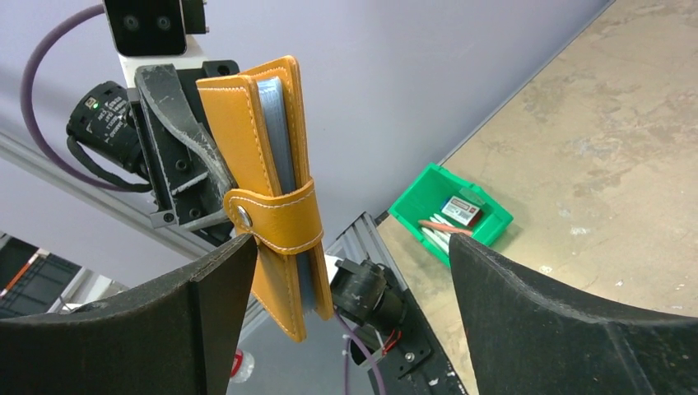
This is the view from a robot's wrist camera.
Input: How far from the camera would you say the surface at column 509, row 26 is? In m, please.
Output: 0.714
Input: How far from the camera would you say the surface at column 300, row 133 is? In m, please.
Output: 0.121
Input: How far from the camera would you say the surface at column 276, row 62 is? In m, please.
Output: 0.122
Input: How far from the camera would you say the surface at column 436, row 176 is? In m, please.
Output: 0.646
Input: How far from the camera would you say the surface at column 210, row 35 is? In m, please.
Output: 0.608
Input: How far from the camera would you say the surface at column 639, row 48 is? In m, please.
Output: 0.576
